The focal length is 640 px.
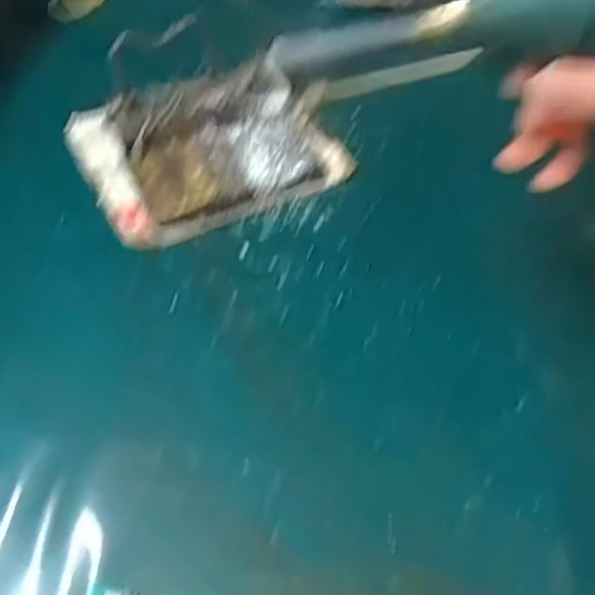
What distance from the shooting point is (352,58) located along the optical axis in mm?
271

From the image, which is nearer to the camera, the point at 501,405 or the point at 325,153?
the point at 501,405

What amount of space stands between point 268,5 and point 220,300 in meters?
0.293

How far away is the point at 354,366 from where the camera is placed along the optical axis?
12.84 inches

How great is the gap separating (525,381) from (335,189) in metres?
0.161

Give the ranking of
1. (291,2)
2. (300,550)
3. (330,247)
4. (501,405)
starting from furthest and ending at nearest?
(291,2) → (330,247) → (501,405) → (300,550)

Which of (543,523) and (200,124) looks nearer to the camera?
(543,523)

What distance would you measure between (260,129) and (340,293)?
0.123 metres

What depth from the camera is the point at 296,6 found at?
51.7cm

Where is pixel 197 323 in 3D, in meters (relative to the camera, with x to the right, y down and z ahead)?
(-0.052, 0.014, 0.335)

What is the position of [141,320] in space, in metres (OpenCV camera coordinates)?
(-0.083, 0.012, 0.340)

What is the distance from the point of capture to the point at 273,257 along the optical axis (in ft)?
1.193

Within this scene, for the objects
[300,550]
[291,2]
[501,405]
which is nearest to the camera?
[300,550]

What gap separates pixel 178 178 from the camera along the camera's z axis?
1.272 feet

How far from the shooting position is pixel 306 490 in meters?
0.284

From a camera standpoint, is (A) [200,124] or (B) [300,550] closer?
(B) [300,550]

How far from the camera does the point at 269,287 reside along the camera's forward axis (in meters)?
0.350

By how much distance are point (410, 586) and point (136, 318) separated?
0.188m

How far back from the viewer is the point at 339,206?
38.9 cm

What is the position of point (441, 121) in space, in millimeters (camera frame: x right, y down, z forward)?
(94, -115, 417)

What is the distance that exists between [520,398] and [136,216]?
23.3cm

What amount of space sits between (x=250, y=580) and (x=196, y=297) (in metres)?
0.147

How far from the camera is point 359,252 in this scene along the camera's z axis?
37.3 centimetres
